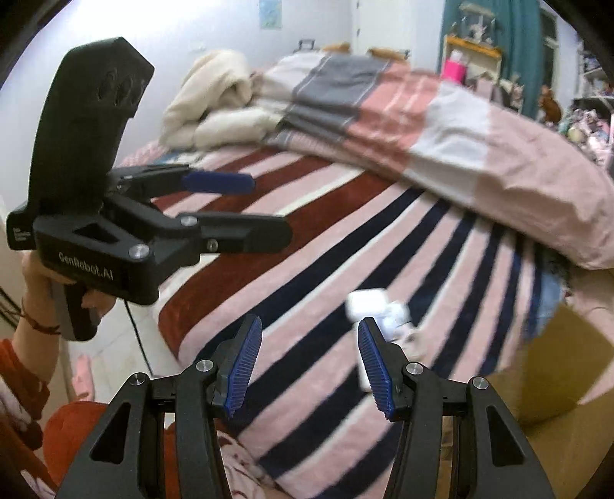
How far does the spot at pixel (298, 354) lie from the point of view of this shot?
25.1 cm
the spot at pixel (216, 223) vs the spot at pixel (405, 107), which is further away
the spot at pixel (405, 107)
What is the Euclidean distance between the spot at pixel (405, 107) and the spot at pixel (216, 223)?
54.9 cm
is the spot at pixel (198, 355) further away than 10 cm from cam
yes
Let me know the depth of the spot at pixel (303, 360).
24.6 cm
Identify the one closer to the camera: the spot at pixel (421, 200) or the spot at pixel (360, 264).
the spot at pixel (360, 264)
